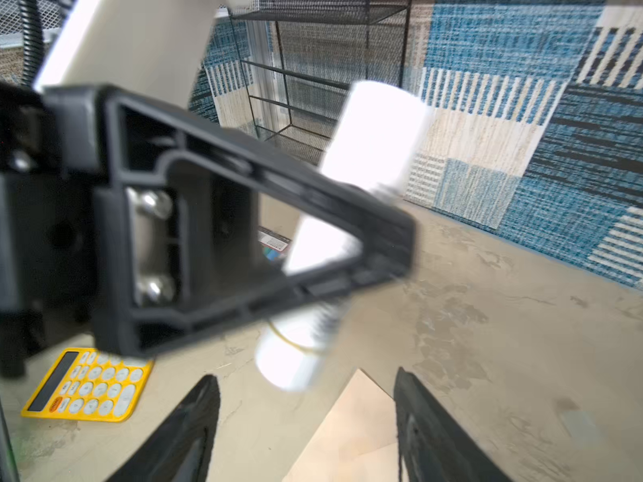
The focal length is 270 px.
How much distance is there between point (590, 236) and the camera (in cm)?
48.2

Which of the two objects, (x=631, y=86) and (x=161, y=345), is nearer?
(x=161, y=345)

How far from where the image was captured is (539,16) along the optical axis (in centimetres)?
38.7

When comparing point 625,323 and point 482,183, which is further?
point 482,183

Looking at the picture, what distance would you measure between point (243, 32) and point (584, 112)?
69.4cm

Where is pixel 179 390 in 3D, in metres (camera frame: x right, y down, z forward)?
(-0.191, 0.187, 0.356)

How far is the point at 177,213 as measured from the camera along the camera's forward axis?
0.071 meters

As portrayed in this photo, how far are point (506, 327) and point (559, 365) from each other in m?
0.067

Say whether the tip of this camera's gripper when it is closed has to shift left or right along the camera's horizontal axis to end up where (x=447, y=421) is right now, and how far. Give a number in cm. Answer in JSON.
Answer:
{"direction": "right", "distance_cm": 3.8}

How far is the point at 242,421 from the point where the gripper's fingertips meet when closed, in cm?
29.8

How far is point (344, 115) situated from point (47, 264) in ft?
0.262

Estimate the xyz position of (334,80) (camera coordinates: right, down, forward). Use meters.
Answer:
(0.027, -0.339, 0.612)

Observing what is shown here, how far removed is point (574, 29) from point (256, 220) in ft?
1.689

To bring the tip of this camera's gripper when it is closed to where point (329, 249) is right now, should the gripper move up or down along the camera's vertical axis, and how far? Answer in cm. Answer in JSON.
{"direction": "up", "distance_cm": 4.7}

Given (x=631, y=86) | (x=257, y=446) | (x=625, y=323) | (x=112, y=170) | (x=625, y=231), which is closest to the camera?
(x=112, y=170)

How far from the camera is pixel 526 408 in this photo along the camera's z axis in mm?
338

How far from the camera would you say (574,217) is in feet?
1.583

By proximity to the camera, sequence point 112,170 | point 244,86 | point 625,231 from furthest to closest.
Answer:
1. point 244,86
2. point 625,231
3. point 112,170

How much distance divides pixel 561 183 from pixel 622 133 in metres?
0.090

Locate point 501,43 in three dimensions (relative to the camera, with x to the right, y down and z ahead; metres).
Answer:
(0.274, -0.283, 0.425)

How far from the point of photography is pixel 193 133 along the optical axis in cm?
6.1

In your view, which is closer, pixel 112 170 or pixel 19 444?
pixel 112 170

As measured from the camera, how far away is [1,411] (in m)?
0.340

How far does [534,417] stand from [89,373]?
1.868 feet

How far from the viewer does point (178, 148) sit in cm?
6.3

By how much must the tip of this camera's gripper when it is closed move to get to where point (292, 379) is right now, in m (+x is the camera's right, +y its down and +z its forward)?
(-0.004, -0.008, -0.007)

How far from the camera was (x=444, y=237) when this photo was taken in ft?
1.796
